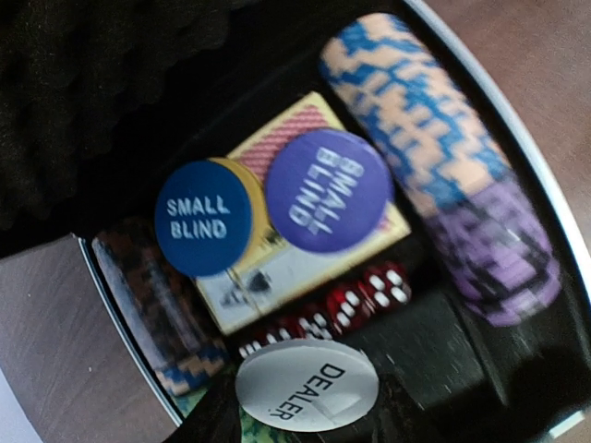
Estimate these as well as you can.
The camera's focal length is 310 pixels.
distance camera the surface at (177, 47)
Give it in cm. 9.9 cm.
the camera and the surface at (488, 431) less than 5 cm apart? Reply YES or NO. NO.
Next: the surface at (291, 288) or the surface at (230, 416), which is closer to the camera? The surface at (230, 416).
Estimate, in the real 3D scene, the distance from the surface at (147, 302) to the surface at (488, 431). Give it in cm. 16.5 cm.
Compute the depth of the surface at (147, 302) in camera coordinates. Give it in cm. 12.2 cm.
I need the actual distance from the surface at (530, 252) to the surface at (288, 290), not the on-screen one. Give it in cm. 9.0 cm.
